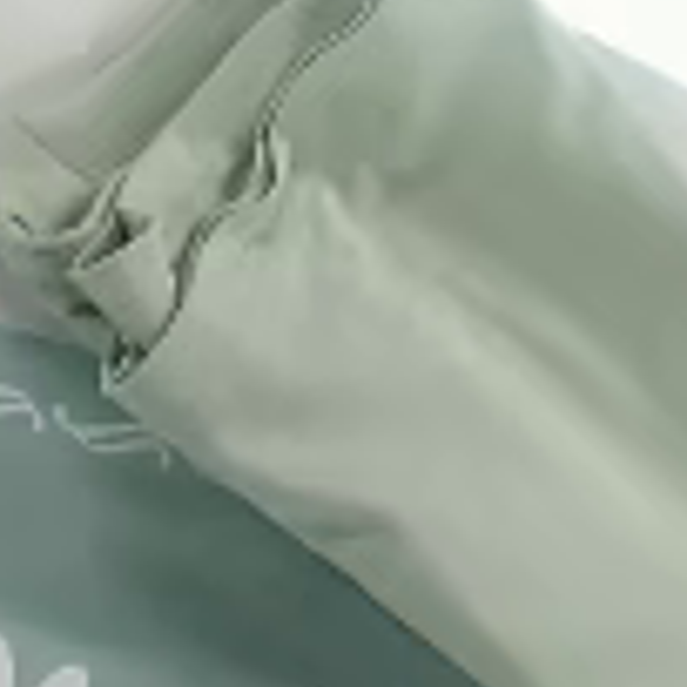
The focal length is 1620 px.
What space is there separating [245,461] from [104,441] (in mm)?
35

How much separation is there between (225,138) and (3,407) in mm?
94

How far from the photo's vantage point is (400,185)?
17.09 inches

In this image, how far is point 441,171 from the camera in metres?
0.438

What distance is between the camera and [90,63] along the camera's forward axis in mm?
411

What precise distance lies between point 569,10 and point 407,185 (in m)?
0.109

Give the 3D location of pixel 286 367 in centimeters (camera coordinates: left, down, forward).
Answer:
(1.4, 0.6, 39.3)

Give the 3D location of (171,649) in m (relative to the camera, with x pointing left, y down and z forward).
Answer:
(0.042, 0.074, 0.389)

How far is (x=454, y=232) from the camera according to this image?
43.7 cm

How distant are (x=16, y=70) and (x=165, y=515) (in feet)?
0.370

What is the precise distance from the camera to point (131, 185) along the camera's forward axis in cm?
40.3

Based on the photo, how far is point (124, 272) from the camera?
38.0 cm

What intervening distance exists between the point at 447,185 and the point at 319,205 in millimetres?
40

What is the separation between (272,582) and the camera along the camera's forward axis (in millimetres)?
410

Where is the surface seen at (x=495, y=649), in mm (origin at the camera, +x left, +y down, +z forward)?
(-38, 77, 403)

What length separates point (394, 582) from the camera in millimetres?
399

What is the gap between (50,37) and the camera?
0.406m

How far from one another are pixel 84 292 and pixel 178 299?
0.022m
